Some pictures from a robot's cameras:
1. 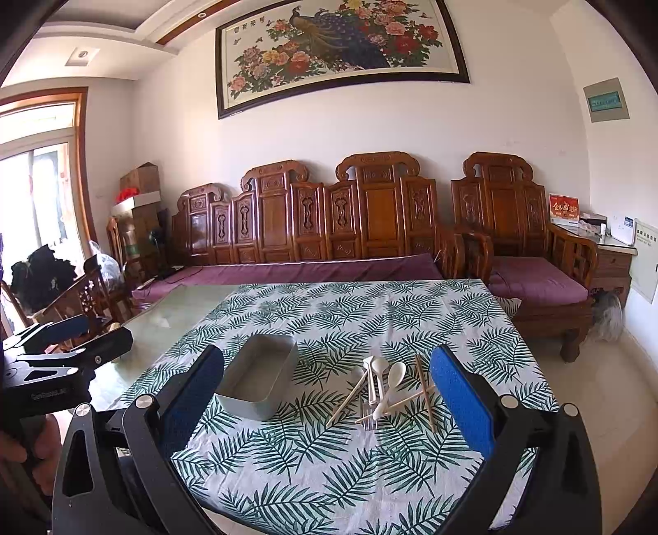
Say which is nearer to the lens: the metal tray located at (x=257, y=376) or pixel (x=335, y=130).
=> The metal tray located at (x=257, y=376).
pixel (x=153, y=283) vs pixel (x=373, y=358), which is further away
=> Pixel (x=153, y=283).
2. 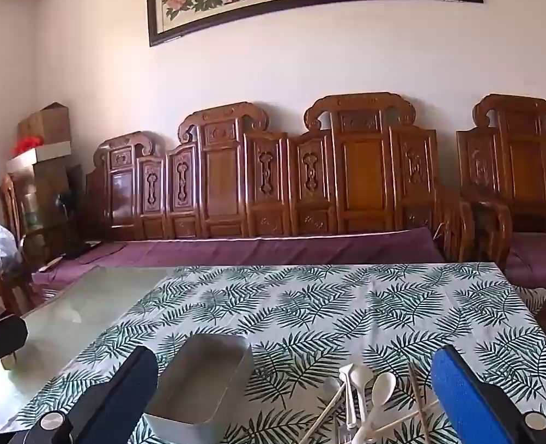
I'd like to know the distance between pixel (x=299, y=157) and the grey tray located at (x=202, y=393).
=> 1253 millimetres.
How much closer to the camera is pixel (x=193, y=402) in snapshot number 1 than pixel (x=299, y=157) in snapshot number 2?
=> 1487 millimetres.
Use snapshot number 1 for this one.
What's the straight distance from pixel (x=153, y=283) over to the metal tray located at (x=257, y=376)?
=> 1512 millimetres.
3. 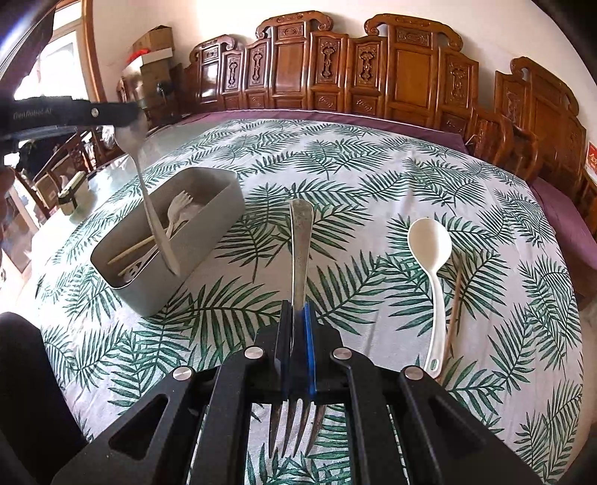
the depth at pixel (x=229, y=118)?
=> 1145 millimetres.
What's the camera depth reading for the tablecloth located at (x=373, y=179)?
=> 342 millimetres.
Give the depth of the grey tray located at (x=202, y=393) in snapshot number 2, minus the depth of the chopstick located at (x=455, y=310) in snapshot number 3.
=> 304 millimetres.
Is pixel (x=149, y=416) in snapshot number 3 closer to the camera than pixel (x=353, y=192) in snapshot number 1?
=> Yes.
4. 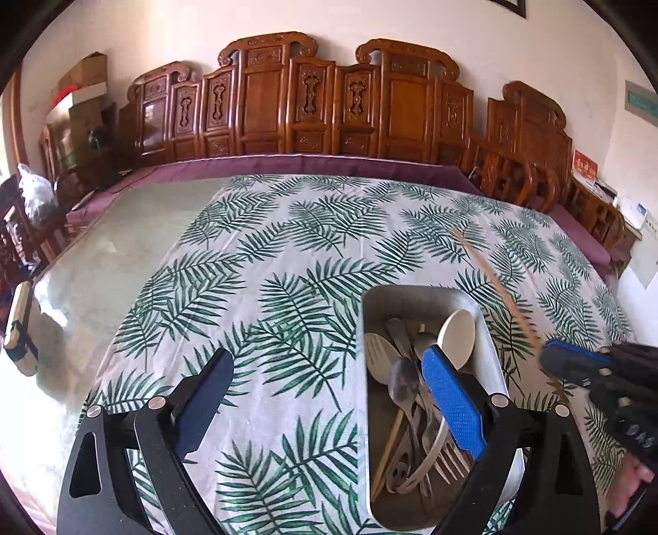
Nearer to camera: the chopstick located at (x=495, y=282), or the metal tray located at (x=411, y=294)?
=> The metal tray.
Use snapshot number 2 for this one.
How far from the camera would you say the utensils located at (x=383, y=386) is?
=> 433 millimetres.
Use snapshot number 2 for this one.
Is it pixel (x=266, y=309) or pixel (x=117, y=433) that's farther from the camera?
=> Pixel (x=266, y=309).
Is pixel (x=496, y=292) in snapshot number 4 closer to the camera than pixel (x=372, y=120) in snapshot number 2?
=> Yes.
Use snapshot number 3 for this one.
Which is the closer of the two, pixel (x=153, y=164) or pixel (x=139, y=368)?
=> Pixel (x=139, y=368).
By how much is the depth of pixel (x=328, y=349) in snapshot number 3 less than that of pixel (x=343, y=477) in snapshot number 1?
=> 197 millimetres.
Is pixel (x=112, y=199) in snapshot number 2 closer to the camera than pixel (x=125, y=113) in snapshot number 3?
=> No.
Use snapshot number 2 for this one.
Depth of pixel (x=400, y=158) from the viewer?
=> 1415 millimetres.
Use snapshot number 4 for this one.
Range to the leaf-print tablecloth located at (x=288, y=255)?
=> 346 millimetres.
